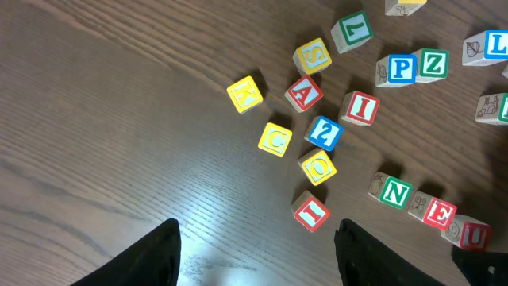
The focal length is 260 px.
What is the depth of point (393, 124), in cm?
30.5
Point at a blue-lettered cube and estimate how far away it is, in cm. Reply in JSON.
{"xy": [325, 130], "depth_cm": 27.7}
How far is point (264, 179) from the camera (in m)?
0.312
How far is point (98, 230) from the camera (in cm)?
31.9
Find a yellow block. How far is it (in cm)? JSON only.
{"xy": [244, 92], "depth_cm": 27.5}
